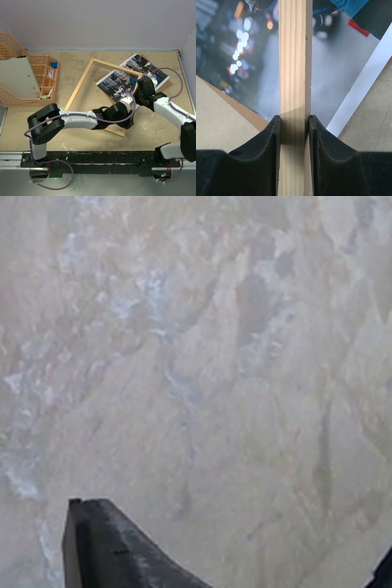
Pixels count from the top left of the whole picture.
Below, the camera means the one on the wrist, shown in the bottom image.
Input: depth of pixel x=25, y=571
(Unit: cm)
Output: About 21.0 cm
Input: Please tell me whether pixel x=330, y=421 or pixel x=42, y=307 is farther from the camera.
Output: Pixel x=330, y=421
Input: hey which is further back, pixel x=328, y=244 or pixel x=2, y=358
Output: Pixel x=328, y=244
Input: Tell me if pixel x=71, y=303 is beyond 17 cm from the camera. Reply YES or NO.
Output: YES
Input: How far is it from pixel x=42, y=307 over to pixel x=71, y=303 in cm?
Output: About 0.9 cm
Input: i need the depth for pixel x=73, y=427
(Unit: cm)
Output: About 21.9 cm
